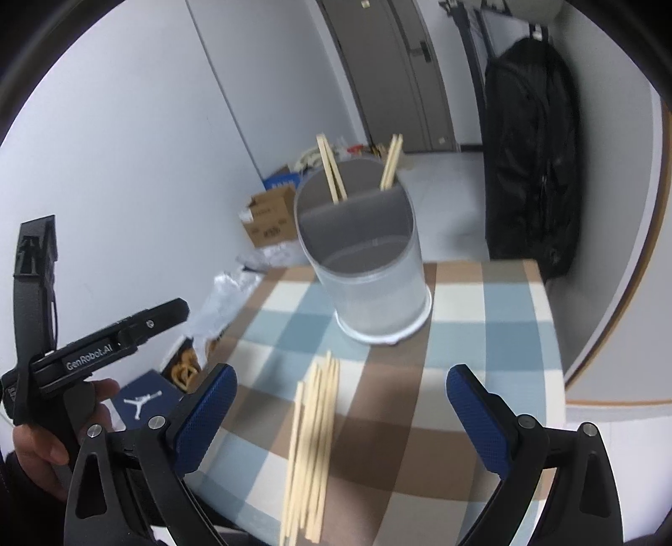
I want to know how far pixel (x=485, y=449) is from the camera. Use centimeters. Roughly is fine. Close to 6 centimeters.
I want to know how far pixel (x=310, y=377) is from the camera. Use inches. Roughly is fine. 11 inches from the camera.
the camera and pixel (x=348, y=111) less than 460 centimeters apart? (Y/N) Y.
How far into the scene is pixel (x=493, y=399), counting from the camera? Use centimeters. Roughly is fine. It's 7 centimeters away.
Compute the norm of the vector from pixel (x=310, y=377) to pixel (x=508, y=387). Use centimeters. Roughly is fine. Approximately 21 centimeters.
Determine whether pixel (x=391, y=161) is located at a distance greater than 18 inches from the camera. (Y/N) N.
